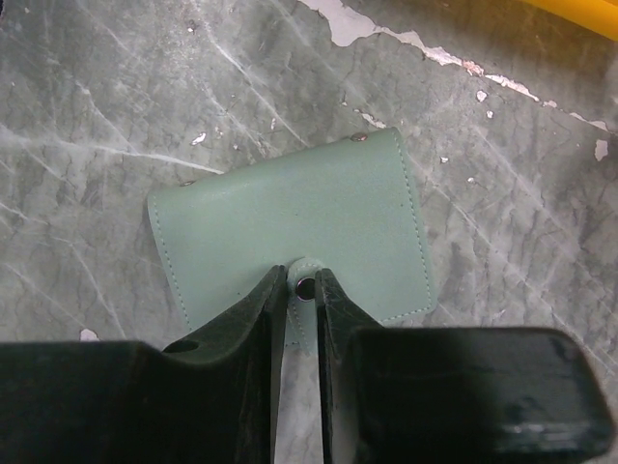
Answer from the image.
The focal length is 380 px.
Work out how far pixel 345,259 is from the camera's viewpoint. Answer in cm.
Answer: 15.8 centimeters
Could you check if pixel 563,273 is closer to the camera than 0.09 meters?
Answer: no
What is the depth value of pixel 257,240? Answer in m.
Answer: 0.157 meters
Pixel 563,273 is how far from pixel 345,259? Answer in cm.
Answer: 10.4 centimeters
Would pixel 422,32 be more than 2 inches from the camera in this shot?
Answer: yes
